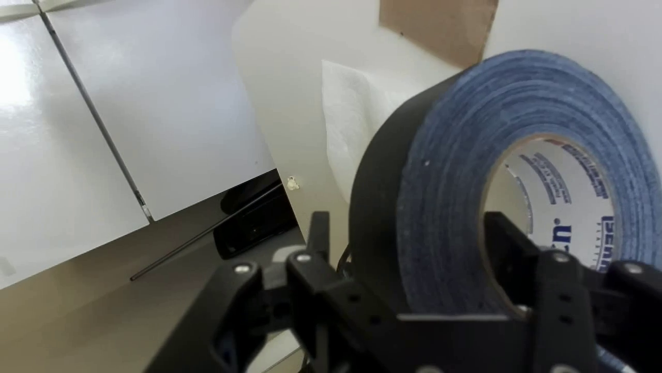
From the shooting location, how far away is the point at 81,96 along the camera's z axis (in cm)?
108.1

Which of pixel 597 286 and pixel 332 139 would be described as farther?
pixel 332 139

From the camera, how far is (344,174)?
484mm

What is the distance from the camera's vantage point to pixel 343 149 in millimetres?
470

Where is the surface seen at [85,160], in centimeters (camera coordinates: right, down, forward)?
(-72.2, -8.0, 110.2)

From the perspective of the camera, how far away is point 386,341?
0.077 m

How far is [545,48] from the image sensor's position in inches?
8.43

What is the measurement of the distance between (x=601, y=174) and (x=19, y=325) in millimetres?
2351

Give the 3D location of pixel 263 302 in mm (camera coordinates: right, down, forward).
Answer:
(-21, 34, 112)

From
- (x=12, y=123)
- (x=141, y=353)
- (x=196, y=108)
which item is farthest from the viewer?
(x=141, y=353)

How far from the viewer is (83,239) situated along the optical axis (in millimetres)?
1124

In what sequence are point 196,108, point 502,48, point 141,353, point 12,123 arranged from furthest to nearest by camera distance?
point 141,353
point 196,108
point 12,123
point 502,48

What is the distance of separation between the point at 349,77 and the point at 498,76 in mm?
271

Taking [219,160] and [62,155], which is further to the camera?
[219,160]

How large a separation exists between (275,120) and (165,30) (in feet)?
2.455

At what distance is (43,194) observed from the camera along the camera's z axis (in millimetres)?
1060

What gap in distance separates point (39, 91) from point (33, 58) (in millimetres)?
87

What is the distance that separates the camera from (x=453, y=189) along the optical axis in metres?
0.132

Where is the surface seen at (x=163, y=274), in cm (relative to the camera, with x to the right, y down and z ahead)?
(-92.1, 46.5, 205.5)

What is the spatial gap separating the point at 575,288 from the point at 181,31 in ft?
4.349

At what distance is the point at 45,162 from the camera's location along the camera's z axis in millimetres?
1054

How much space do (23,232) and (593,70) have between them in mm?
1316
